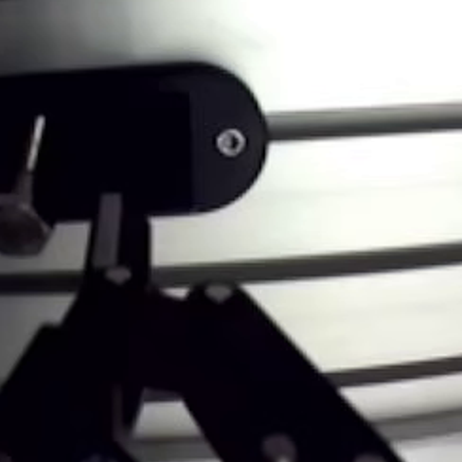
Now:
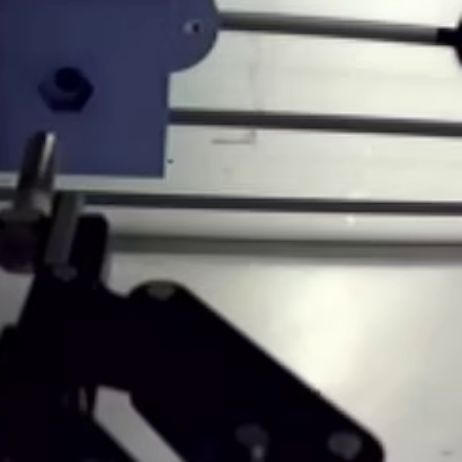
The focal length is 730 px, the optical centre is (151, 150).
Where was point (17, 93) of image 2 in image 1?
out of view
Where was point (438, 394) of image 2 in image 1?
out of view
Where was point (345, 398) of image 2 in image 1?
out of view
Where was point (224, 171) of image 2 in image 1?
out of view
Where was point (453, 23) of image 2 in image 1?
out of view
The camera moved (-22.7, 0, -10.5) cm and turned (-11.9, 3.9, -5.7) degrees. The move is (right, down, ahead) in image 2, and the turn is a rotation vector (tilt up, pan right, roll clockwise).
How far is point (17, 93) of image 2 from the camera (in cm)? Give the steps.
Same point in image 1: out of view, so can't triangulate
Estimated depth ≈ 25.7 cm
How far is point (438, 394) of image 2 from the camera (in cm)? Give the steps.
Same point in image 1: out of view, so can't triangulate
Estimated depth ≈ 44.4 cm
